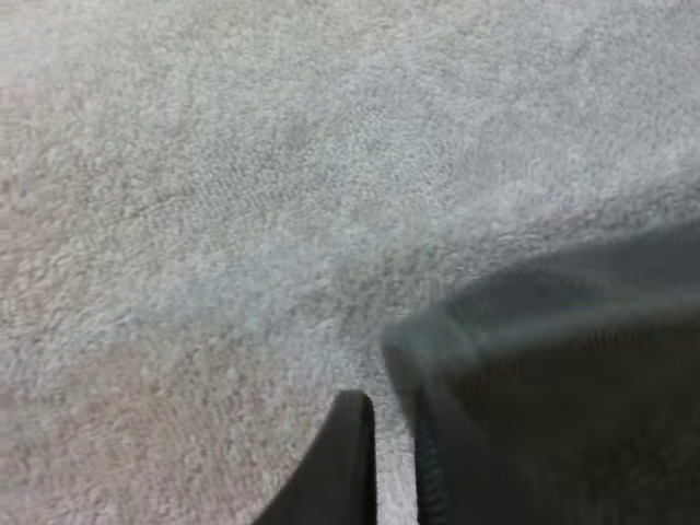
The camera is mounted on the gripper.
Q: Could you estimate how far the surface at (x=3, y=148) is from the camera?
(A) 41.5 centimeters
(B) 23.6 centimeters
(C) 72.7 centimeters
(D) 127.6 centimeters
A: (B)
Q: What's the distance from my viewpoint to the surface at (x=8, y=288)?
(A) 38.5 centimeters
(B) 69.8 centimeters
(C) 126.3 centimeters
(D) 21.3 centimeters
A: (D)
Q: how far away is the surface at (x=4, y=450) from the camera in this shot
(A) 62.3 centimeters
(B) 42.0 centimeters
(C) 28.4 centimeters
(D) 19.2 centimeters
A: (D)
Q: What's the 3D distance the surface at (x=8, y=288) to the surface at (x=4, y=450)?
(A) 10.6 centimeters
(B) 5.2 centimeters
(C) 1.2 centimeters
(D) 2.5 centimeters
A: (B)
